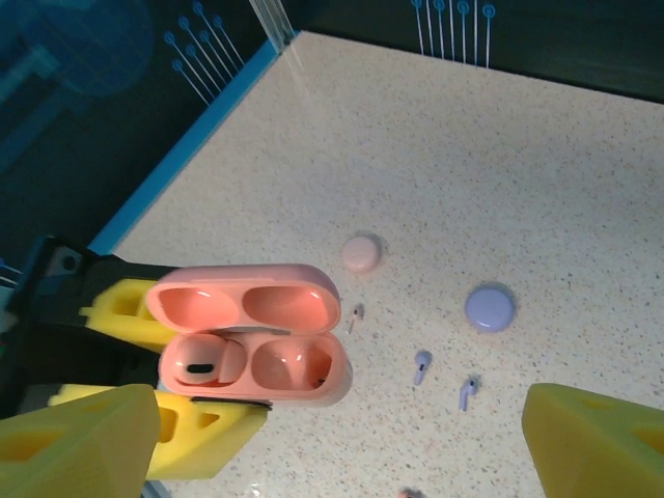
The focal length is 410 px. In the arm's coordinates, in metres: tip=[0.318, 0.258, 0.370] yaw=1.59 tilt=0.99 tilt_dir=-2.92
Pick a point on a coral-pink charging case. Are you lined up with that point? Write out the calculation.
Coral-pink charging case: at (254, 324)
Where the gripper would land if lowered vertically: (446, 457)
Error right in the image ~ -0.031 m
Error up in the image ~ 0.026 m
Image right, in the arm's axes = (cos(yaw), sin(yaw)) = (cos(1.59), sin(1.59)) = (-0.019, 1.000)
Image up, in the arm's axes = (-sin(yaw), cos(yaw)) = (-1.000, -0.019)
Move = error right * image right + error up * image up = -0.031 * (-0.019, 1.000) + 0.026 * (-1.000, -0.019) = (-0.025, -0.031) m
Target = tip + move = (0.318, 0.258) + (-0.025, -0.031) = (0.293, 0.227) m
Length of the move = sqrt((-0.025)**2 + (-0.031)**2) = 0.040 m
Lined up (within 0.02 m)? 0.040 >= 0.02, so no
